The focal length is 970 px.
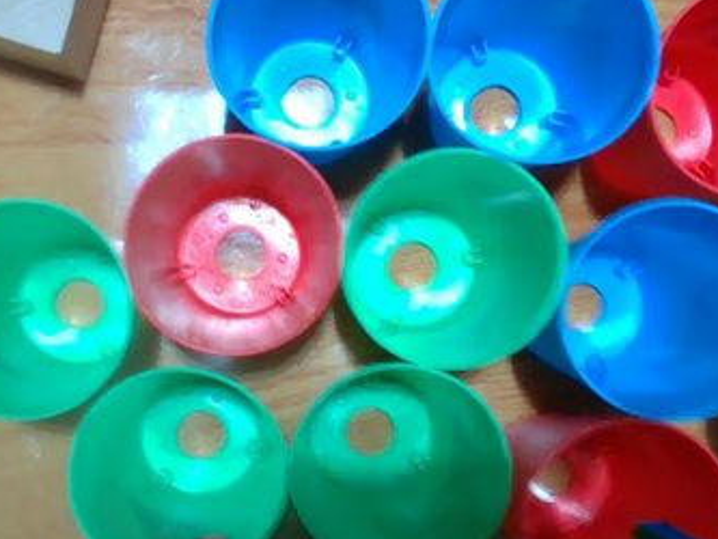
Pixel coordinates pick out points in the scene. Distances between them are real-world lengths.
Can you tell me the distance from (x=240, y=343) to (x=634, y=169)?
0.551 ft

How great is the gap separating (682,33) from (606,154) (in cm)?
5.3

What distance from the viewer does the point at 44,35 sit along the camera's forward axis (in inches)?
14.47

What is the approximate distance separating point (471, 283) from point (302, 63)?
120 millimetres

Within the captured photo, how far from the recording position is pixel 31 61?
0.40 meters

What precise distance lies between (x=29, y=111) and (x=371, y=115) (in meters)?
0.15

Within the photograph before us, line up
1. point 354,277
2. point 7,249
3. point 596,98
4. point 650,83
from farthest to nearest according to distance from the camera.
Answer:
point 354,277, point 596,98, point 7,249, point 650,83

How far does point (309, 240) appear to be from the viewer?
40.5cm

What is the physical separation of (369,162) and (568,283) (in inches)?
4.78

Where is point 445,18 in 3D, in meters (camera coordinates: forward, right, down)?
(0.362, 0.031, -0.090)

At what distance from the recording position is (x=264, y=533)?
0.32 metres

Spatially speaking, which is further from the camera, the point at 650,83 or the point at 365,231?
the point at 365,231

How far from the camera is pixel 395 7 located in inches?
14.56

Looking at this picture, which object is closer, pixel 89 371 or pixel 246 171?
pixel 246 171

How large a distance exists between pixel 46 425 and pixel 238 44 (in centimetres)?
18.3

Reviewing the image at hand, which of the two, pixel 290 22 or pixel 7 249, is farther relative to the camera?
pixel 290 22

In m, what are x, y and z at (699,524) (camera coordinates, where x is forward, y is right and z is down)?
(0.373, 0.125, 0.095)

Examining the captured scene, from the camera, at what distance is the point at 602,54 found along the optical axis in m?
0.38

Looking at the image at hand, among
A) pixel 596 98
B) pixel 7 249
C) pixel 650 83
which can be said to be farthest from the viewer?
pixel 596 98

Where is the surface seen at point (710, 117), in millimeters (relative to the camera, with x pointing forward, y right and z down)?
(441, 149, -65)

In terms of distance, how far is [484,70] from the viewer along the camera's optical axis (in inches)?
17.04

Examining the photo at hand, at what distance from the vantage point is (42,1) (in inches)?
14.48

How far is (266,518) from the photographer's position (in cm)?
33.9
